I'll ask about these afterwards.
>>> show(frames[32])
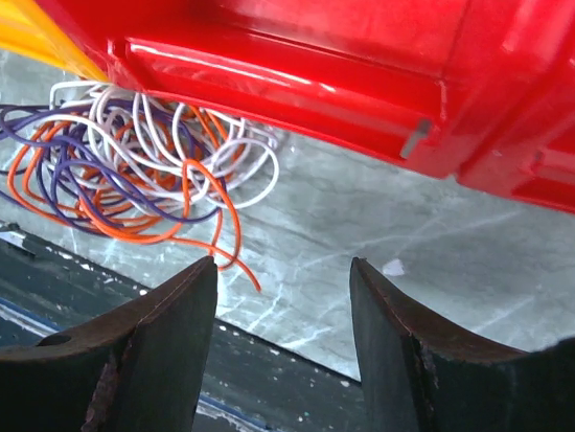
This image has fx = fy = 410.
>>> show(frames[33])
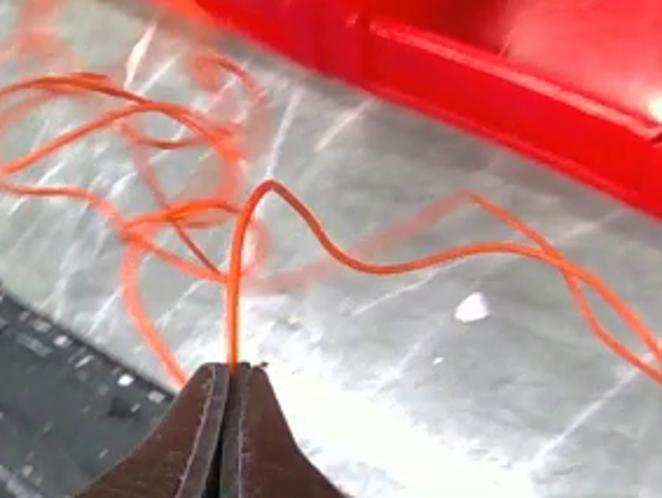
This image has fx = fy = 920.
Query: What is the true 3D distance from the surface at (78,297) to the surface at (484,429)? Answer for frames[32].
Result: Straight line: 253 mm.
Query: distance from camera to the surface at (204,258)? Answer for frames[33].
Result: The camera is 344 mm from the surface at (204,258).
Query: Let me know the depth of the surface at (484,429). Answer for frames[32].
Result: Approximately 48 mm.
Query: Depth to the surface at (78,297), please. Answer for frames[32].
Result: Looks like 251 mm.
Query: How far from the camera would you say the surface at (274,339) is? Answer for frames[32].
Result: Depth: 221 mm.
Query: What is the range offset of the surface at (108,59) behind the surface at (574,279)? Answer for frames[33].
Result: by 102 mm
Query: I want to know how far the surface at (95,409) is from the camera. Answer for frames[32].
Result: Somewhere near 62 mm.
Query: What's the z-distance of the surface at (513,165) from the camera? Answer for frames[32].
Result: 109 mm.
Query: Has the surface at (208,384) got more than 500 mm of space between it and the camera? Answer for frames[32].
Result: No
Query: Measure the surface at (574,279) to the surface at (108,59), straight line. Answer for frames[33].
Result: 215 mm
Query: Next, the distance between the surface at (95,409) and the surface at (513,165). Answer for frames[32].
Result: I'd say 110 mm.
